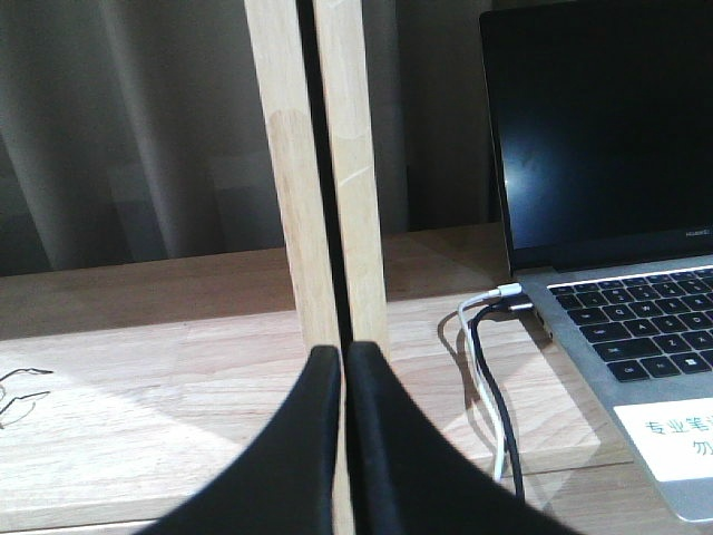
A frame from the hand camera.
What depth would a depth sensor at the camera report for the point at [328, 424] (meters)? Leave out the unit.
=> 0.081
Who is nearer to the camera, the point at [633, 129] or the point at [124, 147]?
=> point at [633, 129]
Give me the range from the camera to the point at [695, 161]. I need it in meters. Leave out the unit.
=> 0.450
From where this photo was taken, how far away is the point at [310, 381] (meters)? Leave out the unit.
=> 0.096
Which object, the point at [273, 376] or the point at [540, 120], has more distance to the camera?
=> point at [540, 120]
